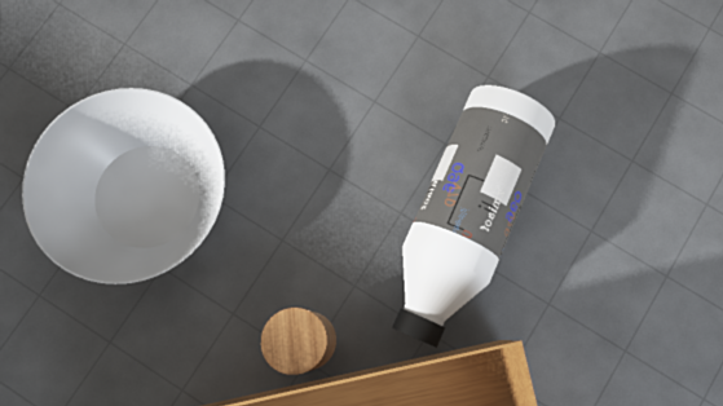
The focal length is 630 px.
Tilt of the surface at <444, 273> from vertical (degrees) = 63
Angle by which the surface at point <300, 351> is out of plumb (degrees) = 90
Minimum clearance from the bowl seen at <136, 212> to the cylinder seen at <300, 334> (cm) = 6.5
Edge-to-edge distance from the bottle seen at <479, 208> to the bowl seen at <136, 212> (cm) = 11.5
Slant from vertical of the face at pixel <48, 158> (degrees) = 32
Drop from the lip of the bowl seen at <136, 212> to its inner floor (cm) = 3.5
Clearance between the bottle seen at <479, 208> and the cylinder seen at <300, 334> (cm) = 3.8
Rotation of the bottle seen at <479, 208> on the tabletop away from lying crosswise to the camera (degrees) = 65
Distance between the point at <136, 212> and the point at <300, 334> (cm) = 15.1
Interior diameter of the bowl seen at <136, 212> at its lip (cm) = 12.2
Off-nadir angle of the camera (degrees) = 13
